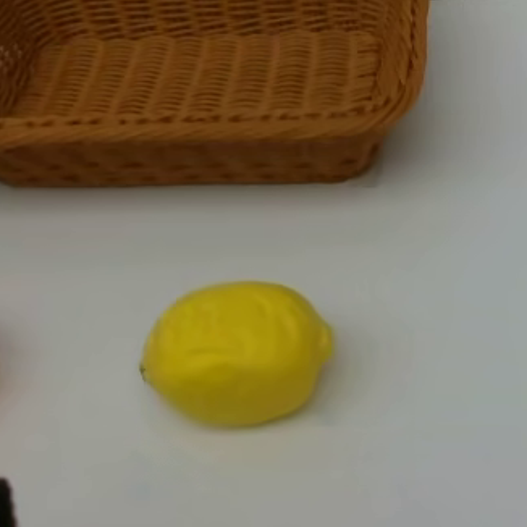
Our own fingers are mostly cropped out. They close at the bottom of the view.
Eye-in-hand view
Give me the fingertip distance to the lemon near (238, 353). 30.4cm
